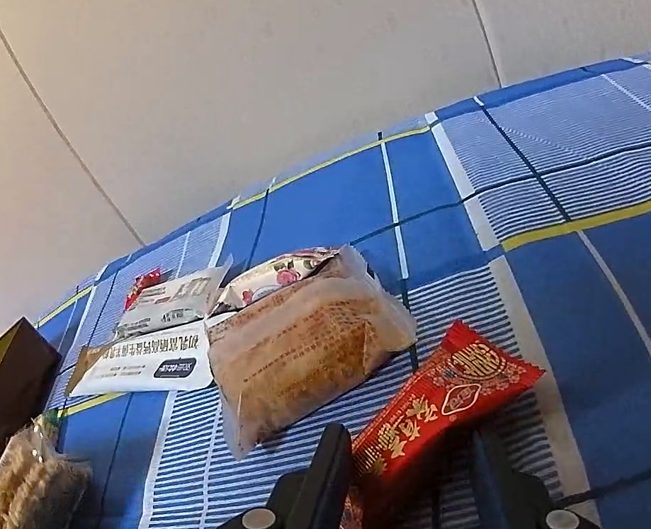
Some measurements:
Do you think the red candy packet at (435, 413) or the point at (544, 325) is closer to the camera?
the red candy packet at (435, 413)
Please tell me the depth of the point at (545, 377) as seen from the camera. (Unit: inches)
4.8 inches
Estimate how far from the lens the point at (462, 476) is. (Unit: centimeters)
11.1 centimeters
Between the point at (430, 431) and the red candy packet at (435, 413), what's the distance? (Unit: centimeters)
0.6 centimeters
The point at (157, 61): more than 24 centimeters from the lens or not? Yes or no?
yes
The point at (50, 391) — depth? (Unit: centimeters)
30.5 centimeters
